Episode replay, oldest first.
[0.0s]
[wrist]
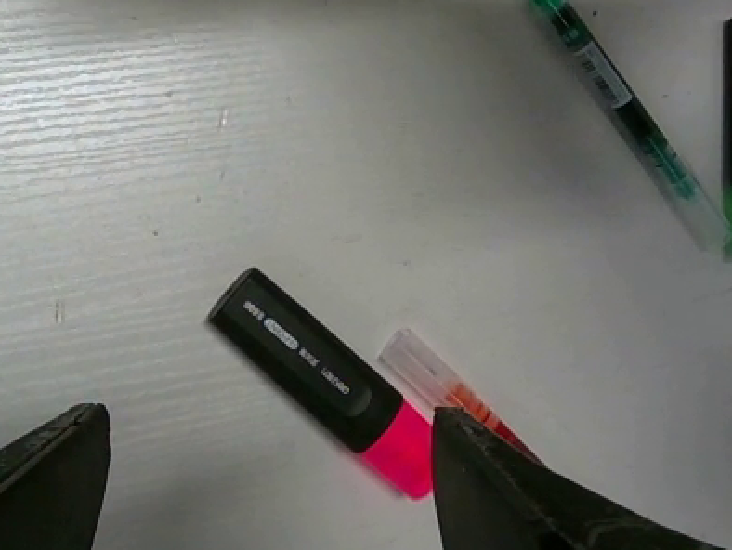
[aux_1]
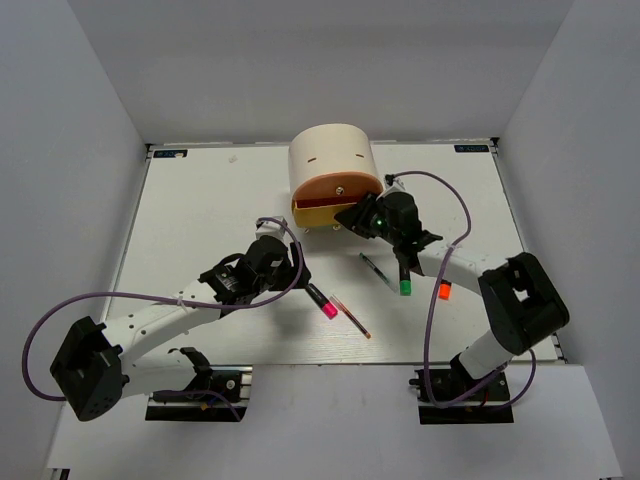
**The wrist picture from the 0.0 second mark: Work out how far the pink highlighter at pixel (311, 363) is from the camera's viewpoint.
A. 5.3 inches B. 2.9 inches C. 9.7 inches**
C

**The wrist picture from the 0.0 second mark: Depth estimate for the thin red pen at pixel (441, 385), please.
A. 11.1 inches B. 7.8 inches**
A

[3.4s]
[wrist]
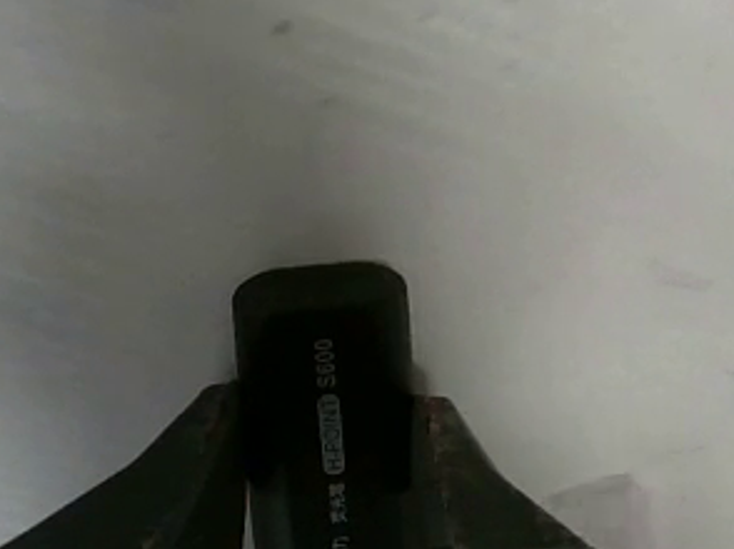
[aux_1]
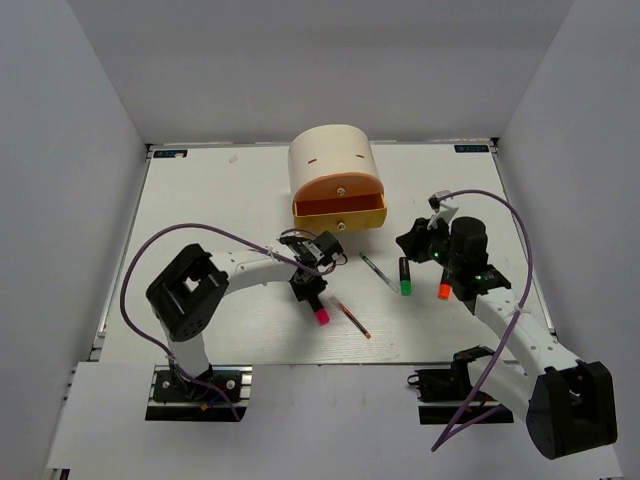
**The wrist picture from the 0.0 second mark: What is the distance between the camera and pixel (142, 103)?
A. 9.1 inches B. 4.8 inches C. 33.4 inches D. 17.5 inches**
A

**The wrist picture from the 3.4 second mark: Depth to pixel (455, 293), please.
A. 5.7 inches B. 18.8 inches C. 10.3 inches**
A

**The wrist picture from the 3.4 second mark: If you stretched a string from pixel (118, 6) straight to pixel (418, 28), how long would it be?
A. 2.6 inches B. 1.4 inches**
B

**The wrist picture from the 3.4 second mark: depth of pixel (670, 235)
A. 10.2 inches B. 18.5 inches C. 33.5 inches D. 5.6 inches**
D

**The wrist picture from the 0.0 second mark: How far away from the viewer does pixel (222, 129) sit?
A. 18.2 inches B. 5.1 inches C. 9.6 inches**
C

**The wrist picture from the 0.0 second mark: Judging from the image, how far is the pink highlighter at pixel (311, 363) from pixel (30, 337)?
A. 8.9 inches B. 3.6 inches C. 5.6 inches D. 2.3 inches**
B

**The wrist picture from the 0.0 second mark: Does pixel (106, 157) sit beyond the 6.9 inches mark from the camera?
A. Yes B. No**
A

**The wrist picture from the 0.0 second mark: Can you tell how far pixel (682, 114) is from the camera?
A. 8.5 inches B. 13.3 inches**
B

